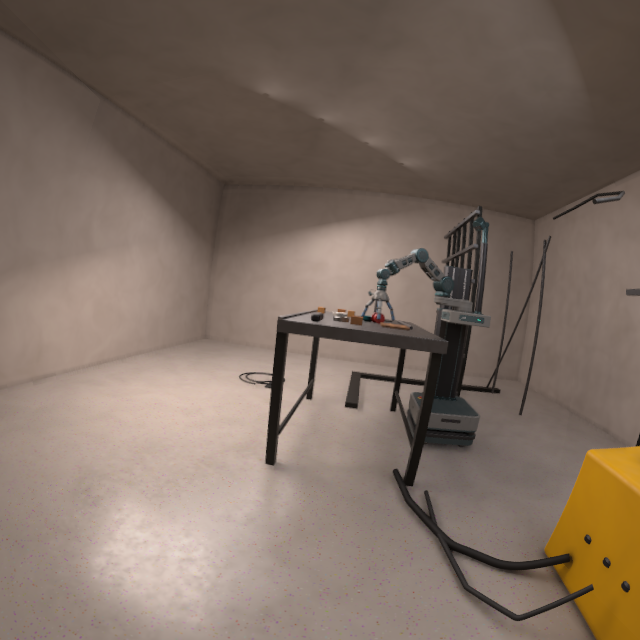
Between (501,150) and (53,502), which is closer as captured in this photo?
(53,502)

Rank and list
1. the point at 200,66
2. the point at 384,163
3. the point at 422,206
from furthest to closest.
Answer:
the point at 422,206 > the point at 384,163 > the point at 200,66

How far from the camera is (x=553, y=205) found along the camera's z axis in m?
3.393

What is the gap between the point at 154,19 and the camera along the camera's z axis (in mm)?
1209

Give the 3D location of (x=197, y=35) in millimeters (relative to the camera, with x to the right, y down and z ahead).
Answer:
(-801, -1860, 1439)

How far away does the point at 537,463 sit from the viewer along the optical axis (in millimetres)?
1703

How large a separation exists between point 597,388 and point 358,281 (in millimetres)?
3438

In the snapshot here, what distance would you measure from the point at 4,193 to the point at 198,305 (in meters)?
3.422

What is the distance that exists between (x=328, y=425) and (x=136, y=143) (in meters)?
3.295

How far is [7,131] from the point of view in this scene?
122.5 cm

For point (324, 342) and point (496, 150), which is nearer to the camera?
point (496, 150)

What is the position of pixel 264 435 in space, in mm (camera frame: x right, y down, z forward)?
(-351, 731, 1949)

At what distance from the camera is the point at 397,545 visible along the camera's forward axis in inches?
40.69

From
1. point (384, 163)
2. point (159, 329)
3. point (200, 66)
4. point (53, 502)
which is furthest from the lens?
point (159, 329)

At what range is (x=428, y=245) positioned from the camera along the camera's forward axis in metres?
4.479

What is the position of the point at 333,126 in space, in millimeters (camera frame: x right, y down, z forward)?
(129, -1848, 2727)

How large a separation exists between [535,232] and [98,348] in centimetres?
598.0

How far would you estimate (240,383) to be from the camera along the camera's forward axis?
9.778 feet

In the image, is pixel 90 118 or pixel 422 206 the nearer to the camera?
pixel 90 118

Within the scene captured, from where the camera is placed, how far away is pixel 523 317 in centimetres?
432.2

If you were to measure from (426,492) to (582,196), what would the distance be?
3.809 metres

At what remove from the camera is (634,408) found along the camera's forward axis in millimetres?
1823

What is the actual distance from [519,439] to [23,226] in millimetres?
4165
